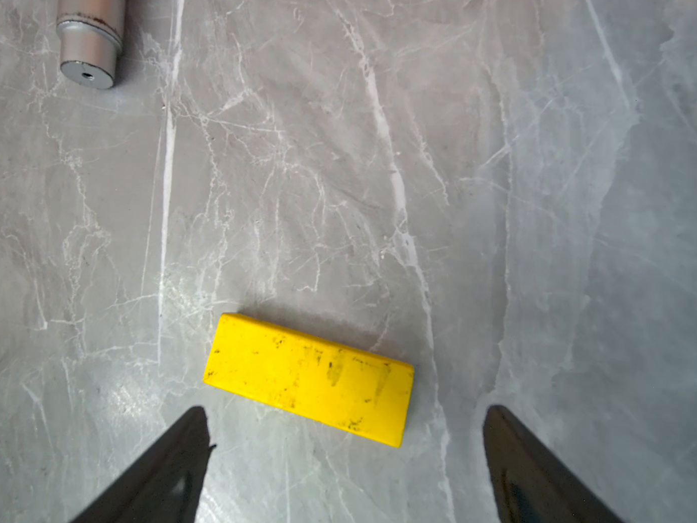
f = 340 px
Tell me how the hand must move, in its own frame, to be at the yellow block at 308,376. Left by 0.7 in, down by 1.1 in, forward by 1.6 in
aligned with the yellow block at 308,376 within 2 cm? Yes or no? No
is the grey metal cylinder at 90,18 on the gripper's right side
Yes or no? No
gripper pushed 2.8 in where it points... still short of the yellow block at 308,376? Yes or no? No
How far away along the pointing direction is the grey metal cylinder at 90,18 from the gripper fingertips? ~5.9 in
